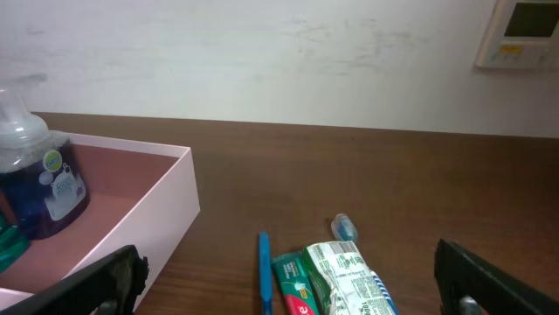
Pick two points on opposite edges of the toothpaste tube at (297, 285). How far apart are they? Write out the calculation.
Real size ≈ 2.6 cm
Edges: (282, 290), (308, 282)
Size in the image = √((308 − 282)² + (290 − 282)²) = 27 px
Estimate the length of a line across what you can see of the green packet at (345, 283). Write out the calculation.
Real size ≈ 5.4 cm
Edges: (317, 295), (372, 272)
Size in the image = √((372 − 317)² + (295 − 272)²) = 60 px
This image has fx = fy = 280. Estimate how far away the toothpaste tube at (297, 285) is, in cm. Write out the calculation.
Depth = focal length × real size / size in the image = 280 × 2.6 / 27 = 27.0 cm
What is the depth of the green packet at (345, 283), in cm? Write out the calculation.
Depth = focal length × real size / size in the image = 280 × 5.4 / 60 = 25.2 cm
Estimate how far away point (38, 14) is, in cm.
55.1
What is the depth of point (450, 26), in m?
0.502
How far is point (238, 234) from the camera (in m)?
0.335
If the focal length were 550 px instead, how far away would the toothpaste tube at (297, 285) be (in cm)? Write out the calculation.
Depth = focal length × real size / size in the image = 550 × 2.6 / 27 = 53.0 cm
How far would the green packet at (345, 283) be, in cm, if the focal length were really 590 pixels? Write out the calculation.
Depth = focal length × real size / size in the image = 590 × 5.4 / 60 = 53.1 cm
